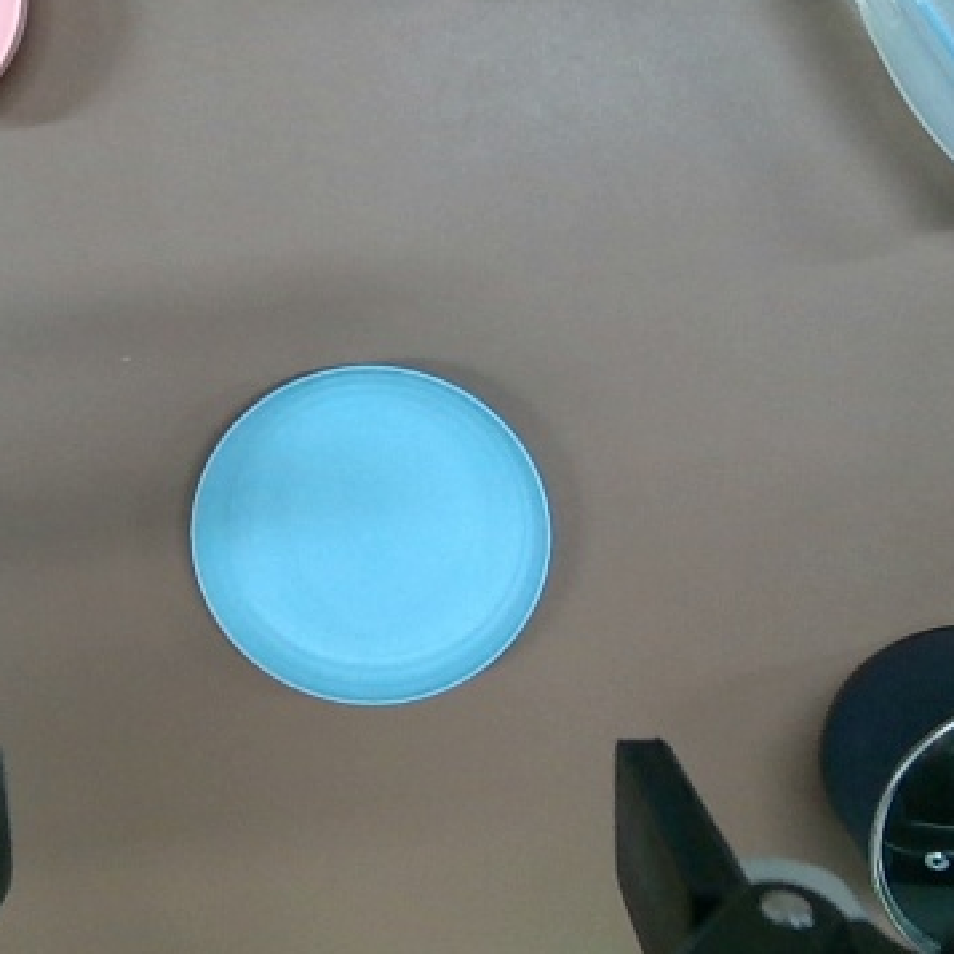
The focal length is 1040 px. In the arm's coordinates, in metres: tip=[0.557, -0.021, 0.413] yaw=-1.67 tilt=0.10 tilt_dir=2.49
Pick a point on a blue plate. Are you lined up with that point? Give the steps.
Blue plate: pixel (367, 509)
Where the gripper would land: (395, 336)
Gap right in the image ≈ -0.017 m
Gap up in the image ≈ -0.099 m
Image right, in the arm's axes = (cos(yaw), sin(yaw)) = (cos(-1.67), sin(-1.67)) = (-0.099, -0.995)
Image up, in the arm's axes = (-sin(yaw), cos(yaw)) = (0.995, -0.099)
Move = gap right × image right + gap up × image up = -0.017 × (-0.099, -0.995) + (-0.099) × (0.995, -0.099) = (-0.097, 0.027) m
Target = tip + move = (0.557, -0.021) + (-0.097, 0.027) = (0.460, 0.006) m
Length of the move = √((-0.097)² + 0.027²) = 0.101 m
Lined up (within 0.02 m)? 0.101 ≥ 0.02, so no
